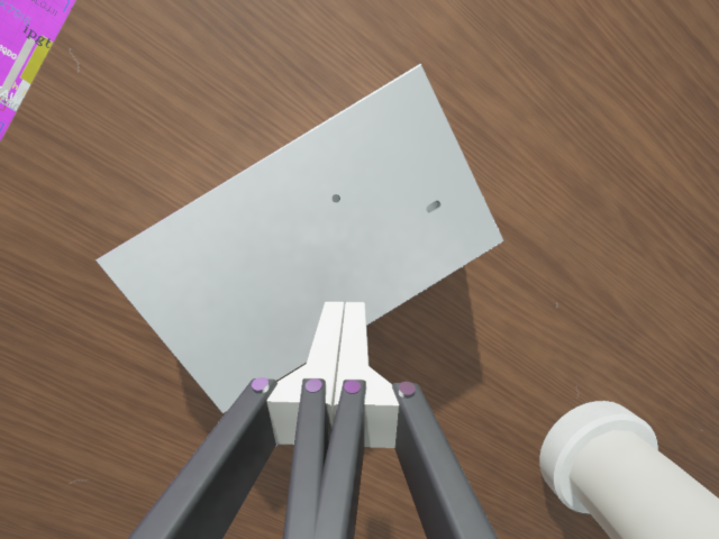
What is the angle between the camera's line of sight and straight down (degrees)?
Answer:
15
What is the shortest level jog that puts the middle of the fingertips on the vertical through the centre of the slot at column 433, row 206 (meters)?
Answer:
0.065
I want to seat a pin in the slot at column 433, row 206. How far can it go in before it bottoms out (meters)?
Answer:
0.005
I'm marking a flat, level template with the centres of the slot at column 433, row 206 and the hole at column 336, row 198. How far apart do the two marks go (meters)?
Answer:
0.048
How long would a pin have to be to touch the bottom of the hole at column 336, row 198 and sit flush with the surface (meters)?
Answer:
0.006
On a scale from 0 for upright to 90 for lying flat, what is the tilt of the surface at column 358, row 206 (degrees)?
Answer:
90
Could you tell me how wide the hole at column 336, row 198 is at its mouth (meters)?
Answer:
0.004
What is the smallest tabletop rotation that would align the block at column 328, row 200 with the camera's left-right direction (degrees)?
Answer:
30
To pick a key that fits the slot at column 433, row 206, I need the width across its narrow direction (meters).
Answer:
0.004
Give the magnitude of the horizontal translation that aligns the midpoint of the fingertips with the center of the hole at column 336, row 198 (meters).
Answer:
0.048
